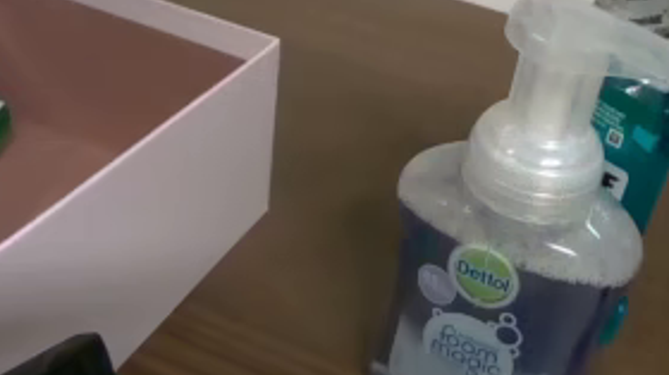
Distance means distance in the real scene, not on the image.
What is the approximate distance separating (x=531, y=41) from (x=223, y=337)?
0.595 ft

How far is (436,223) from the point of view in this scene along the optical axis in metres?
0.243

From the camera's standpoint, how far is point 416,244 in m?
0.254

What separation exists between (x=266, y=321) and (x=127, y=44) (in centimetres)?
13.9

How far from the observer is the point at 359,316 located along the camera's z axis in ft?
1.109

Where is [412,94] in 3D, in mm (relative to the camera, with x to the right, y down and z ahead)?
(50, -59, 489)

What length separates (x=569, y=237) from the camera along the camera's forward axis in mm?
226

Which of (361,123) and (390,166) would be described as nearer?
(390,166)

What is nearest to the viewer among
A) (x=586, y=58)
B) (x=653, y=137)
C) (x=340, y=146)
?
(x=586, y=58)

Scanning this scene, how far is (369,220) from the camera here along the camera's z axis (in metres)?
0.389

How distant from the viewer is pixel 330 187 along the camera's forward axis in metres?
0.407

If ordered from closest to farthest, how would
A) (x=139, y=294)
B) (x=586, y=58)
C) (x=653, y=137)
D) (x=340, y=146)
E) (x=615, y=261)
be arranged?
(x=586, y=58)
(x=615, y=261)
(x=653, y=137)
(x=139, y=294)
(x=340, y=146)

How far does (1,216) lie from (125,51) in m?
0.087

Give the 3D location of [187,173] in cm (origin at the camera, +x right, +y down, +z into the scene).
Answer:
(-5.2, -0.6, 29.9)

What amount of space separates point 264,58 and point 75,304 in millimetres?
116

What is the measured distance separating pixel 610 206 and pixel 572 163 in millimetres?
35

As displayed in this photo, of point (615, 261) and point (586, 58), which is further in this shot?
point (615, 261)

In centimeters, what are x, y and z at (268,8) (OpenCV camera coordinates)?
(-4.6, -12.9, 56.5)

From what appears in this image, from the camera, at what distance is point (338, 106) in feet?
1.542

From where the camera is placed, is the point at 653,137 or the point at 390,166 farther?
the point at 390,166

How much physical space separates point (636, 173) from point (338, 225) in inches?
6.19

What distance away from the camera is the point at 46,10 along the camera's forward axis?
1.237 feet

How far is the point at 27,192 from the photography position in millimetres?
383
